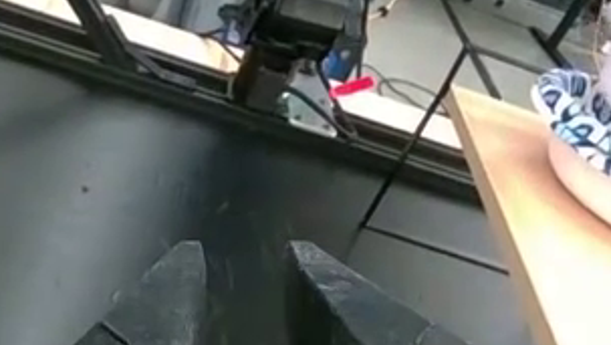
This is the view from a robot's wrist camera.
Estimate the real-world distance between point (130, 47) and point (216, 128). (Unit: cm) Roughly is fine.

about 12 cm

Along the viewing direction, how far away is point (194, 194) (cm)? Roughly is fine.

about 53 cm

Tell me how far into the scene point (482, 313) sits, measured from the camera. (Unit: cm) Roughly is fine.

about 55 cm

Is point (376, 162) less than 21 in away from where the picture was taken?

no

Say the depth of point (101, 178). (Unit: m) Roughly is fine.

about 0.50 m

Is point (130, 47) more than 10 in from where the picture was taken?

yes

